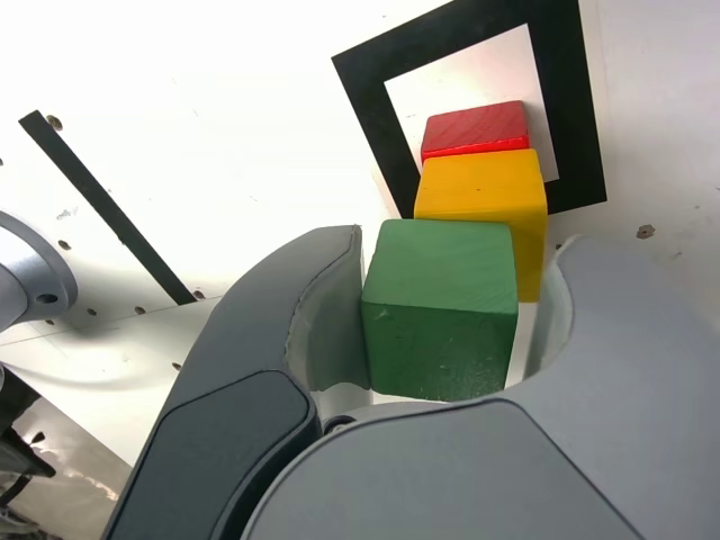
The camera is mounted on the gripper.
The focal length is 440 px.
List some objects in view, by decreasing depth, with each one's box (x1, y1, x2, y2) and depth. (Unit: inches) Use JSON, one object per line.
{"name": "red block", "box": [421, 101, 530, 163], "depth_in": 6.8}
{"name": "yellow block", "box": [414, 150, 547, 302], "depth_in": 5.5}

